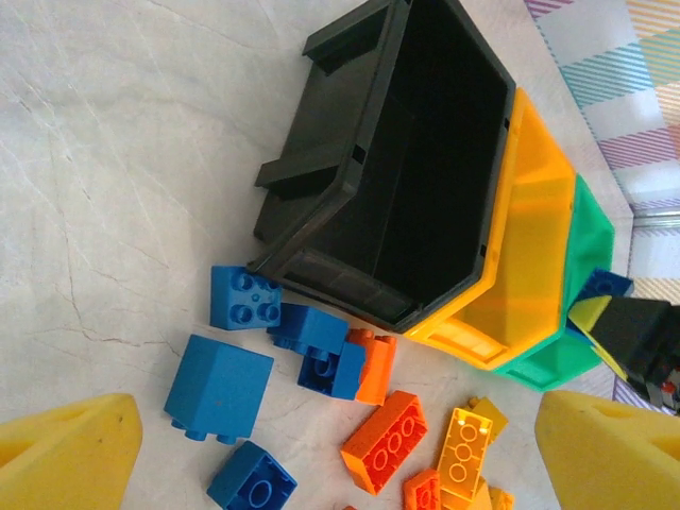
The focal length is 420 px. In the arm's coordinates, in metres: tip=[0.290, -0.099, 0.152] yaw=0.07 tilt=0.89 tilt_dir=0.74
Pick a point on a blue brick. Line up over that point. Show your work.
Blue brick: at (244, 298)
Where the gripper would land: (130, 346)
Error right in the picture ≈ 0.048 m
Error up in the picture ≈ 0.021 m
Picture right, in the arm's axes = (cos(yaw), sin(yaw)) = (cos(0.07), sin(0.07)) = (0.998, 0.070)
Picture up, in the arm's axes = (-sin(yaw), cos(yaw)) = (-0.070, 0.998)
Move = error right × picture right + error up × picture up = 0.048 × (0.998, 0.070) + 0.021 × (-0.070, 0.998) = (0.046, 0.024) m
New position = tip + move = (0.290, -0.099) + (0.046, 0.024) = (0.336, -0.075) m
Length of the move = √(0.046² + 0.024²) = 0.052 m
Lined up before moving (within 0.02 m)? 0.052 ≥ 0.02, so no
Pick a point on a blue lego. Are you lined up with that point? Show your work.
Blue lego: at (216, 395)
Where the gripper would land: (130, 346)
Error right in the picture ≈ 0.026 m
Error up in the picture ≈ -0.022 m
Picture right, in the arm's axes = (cos(yaw), sin(yaw)) = (cos(0.07), sin(0.07)) = (0.998, 0.070)
Picture up, in the arm's axes = (-sin(yaw), cos(yaw)) = (-0.070, 0.998)
Move = error right × picture right + error up × picture up = 0.026 × (0.998, 0.070) + (-0.022) × (-0.070, 0.998) = (0.027, -0.020) m
New position = tip + move = (0.290, -0.099) + (0.027, -0.020) = (0.317, -0.119) m
Length of the move = √(0.027² + (-0.020)²) = 0.034 m
Lined up (within 0.02 m)? 0.034 ≥ 0.02, so no
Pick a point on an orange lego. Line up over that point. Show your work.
Orange lego: at (393, 430)
Where the gripper would land: (130, 346)
Error right in the picture ≈ 0.166 m
Error up in the picture ≈ -0.076 m
Picture right, in the arm's axes = (cos(yaw), sin(yaw)) = (cos(0.07), sin(0.07)) = (0.998, 0.070)
Picture up, in the arm's axes = (-sin(yaw), cos(yaw)) = (-0.070, 0.998)
Move = error right × picture right + error up × picture up = 0.166 × (0.998, 0.070) + (-0.076) × (-0.070, 0.998) = (0.171, -0.064) m
New position = tip + move = (0.290, -0.099) + (0.171, -0.064) = (0.461, -0.163) m
Length of the move = √(0.171² + (-0.064)²) = 0.183 m
Lined up before moving (within 0.02 m)? 0.183 ≥ 0.02, so no
